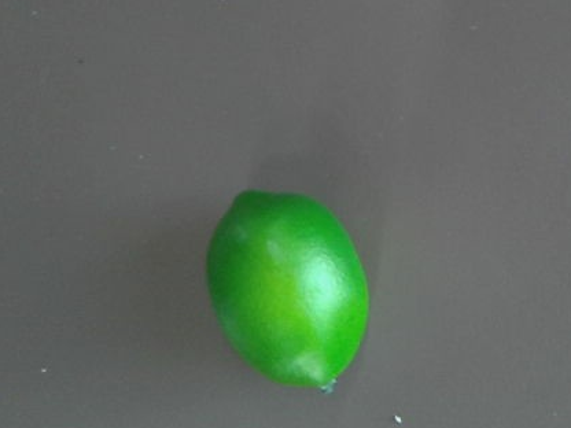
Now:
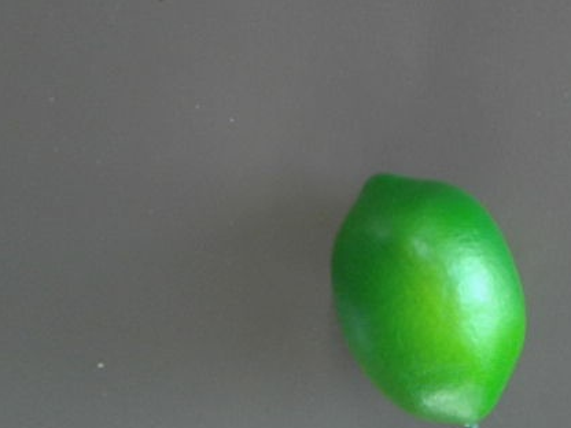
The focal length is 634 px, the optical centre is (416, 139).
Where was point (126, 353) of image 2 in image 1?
[64, 358]
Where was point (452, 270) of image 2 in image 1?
[290, 260]
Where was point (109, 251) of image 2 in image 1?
[46, 273]
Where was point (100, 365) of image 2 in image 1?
[43, 370]
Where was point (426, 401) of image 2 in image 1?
[277, 366]
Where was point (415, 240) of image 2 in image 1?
[263, 239]
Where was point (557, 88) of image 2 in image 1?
[392, 113]
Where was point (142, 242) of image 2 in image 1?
[72, 263]
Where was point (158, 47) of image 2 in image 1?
[80, 101]
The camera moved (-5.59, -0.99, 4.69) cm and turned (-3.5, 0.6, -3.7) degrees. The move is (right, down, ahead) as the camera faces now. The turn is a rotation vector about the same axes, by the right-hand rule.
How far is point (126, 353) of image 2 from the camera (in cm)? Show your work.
In image 1: (64, 358)
Lens distortion: small
Corrected for the turn = (64, 358) rotated by (3.5, -0.6, 3.7) degrees = (50, 294)
Disparity in x = 50 − 126 = -76 px
Pixels from centre = 50 − 416 = -366 px
Depth = (focal length × move right − pixels from centre × move ahead) ÷ disparity = (634 × (-5.59) − (-366) × 4.69) ÷ (-76) = (-3544.06 − (-1716.54)) ÷ (-76) = -1827.52 ÷ (-76) = 24.0 cm
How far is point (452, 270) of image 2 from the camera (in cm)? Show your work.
In image 1: (290, 260)
Lens distortion: small
Corrected for the turn = (290, 260) rotated by (3.5, -0.6, 3.7) degrees = (278, 212)
Disparity in x = 278 − 452 = -174 px
Pixels from centre = 278 − 416 = -138 px
Depth = (focal length × move right − pixels from centre × move ahead) ÷ disparity = (634 × (-5.59) − (-138) × 4.69) ÷ (-174) = (-3544.06 − (-647.22)) ÷ (-174) = -2896.84 ÷ (-174) = 16.6 cm
